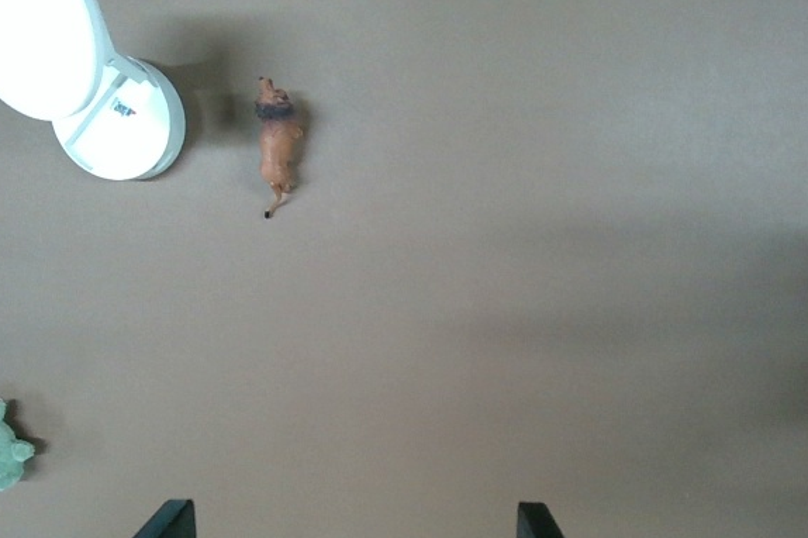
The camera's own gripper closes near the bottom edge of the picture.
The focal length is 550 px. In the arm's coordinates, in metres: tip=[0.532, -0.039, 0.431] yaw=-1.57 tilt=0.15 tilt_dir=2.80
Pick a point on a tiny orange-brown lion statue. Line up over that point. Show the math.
Tiny orange-brown lion statue: at (276, 111)
Spot straight below the gripper: (401, 297)
Gap right in the image ≈ -0.108 m
Gap up in the image ≈ 0.181 m
Image right, in the arm's axes = (cos(yaw), sin(yaw)) = (cos(-1.57), sin(-1.57)) = (0.001, -1.000)
Image up, in the arm's axes = (-sin(yaw), cos(yaw)) = (1.000, 0.001)
Move = gap right · image right + gap up · image up = -0.108 · (0.001, -1.000) + 0.181 · (1.000, 0.001) = (0.181, 0.108) m
New position = tip + move = (0.532, -0.039) + (0.181, 0.108) = (0.713, 0.069) m
Distance to move = √(0.181² + 0.108²) = 0.211 m
Lined up before the move (within 0.02 m)? 0.211 ≥ 0.02, so no
